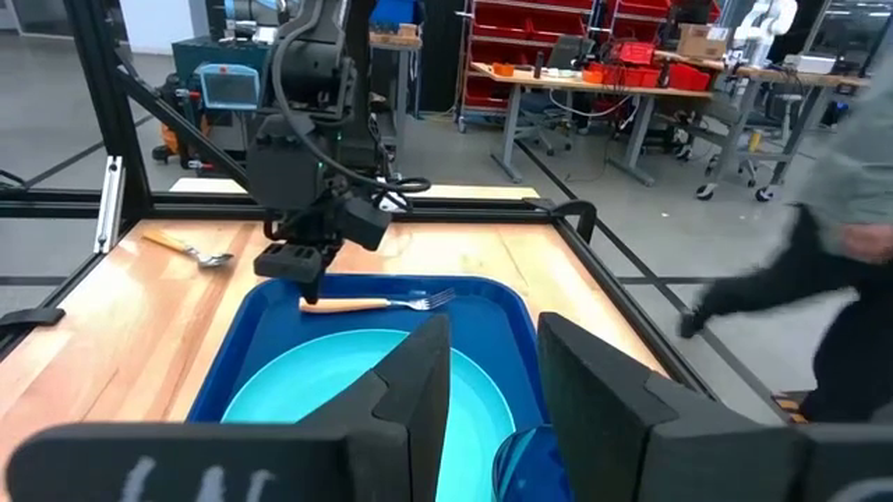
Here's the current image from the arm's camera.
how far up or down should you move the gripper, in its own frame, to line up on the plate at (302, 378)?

Move 22.3 centimeters down.

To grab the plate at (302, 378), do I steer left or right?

Hmm, left.

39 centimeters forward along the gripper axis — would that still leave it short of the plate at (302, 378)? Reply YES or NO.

NO

